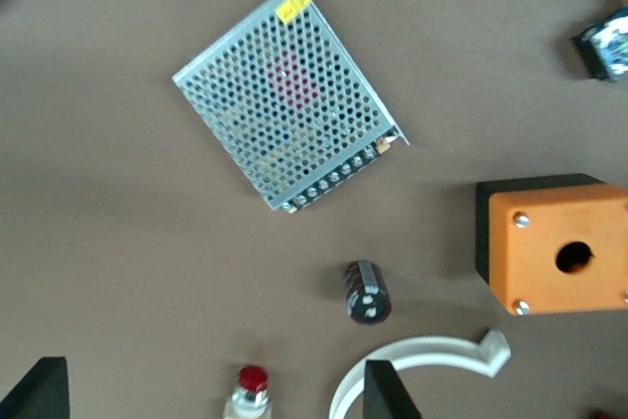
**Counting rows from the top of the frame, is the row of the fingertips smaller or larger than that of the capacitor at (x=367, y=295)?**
The row number is larger for the fingertips.

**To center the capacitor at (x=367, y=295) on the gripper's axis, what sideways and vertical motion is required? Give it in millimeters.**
Move the gripper 89 mm to the right and 21 mm down.

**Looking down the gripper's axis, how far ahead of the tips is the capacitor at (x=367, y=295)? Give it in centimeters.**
Roughly 18 cm.

